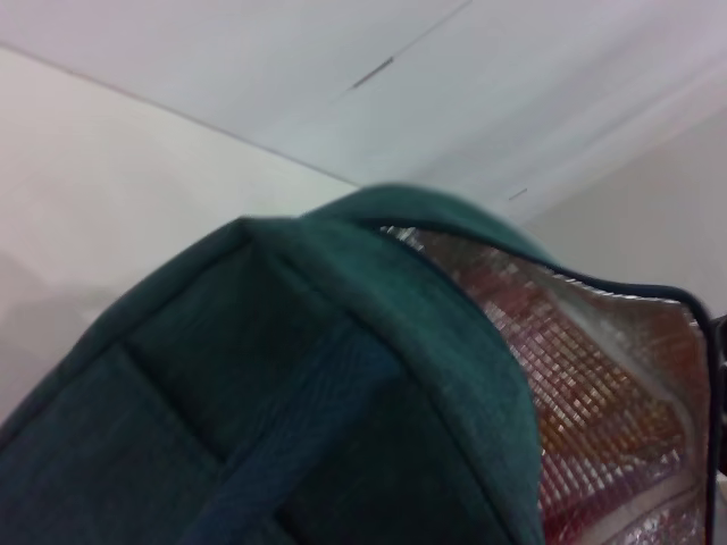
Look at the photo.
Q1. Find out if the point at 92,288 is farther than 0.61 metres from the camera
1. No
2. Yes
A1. 1

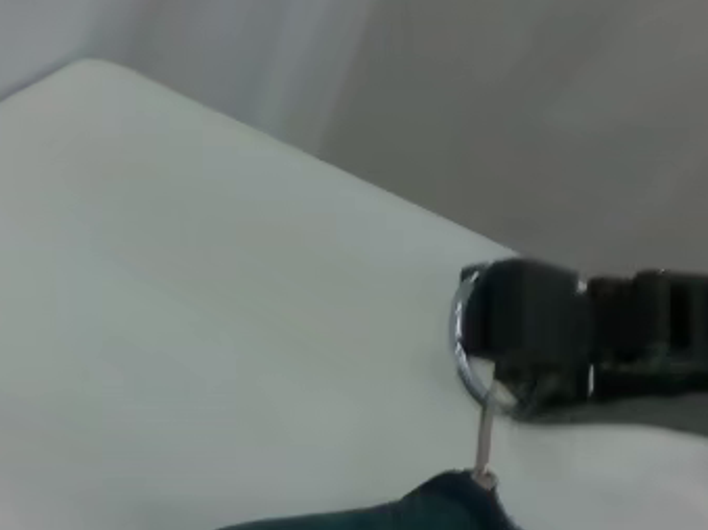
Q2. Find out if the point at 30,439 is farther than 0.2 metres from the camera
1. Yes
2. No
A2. 1

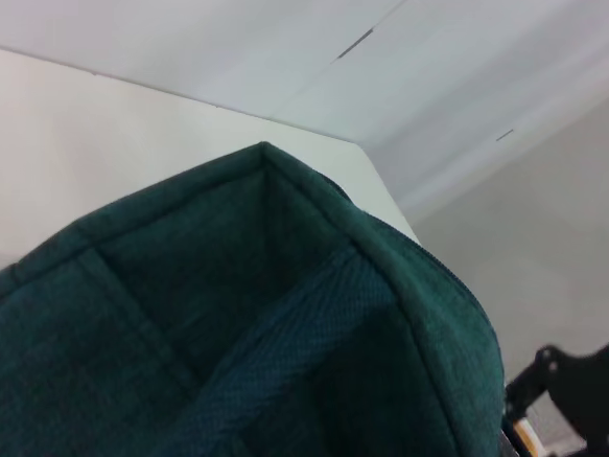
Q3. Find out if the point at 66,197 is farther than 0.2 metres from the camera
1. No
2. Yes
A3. 2

